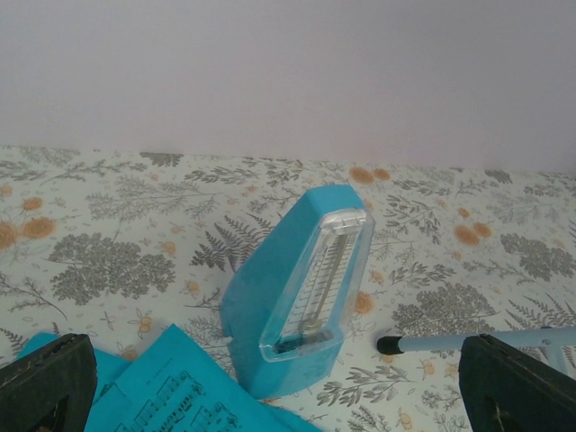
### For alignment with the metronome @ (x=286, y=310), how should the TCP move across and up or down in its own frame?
Right: 0.008 m; down: 0.120 m

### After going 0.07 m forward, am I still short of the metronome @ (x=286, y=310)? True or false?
True

